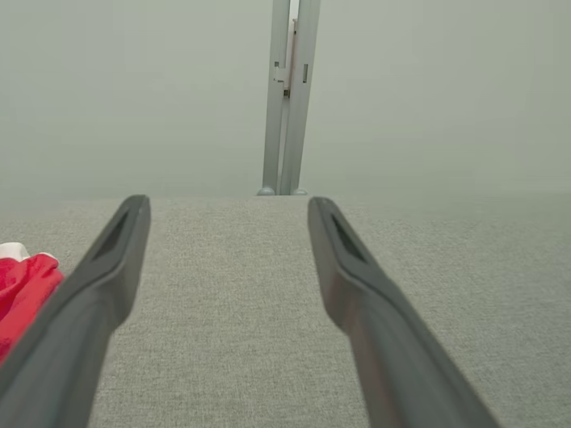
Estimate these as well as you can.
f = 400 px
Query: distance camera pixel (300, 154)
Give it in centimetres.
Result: about 84 cm
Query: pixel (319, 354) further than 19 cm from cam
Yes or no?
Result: yes
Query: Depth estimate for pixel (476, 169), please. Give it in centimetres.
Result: about 95 cm
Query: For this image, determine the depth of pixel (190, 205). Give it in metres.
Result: about 0.48 m
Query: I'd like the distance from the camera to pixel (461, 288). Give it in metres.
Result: about 0.38 m
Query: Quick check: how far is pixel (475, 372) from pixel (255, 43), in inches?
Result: about 25 in
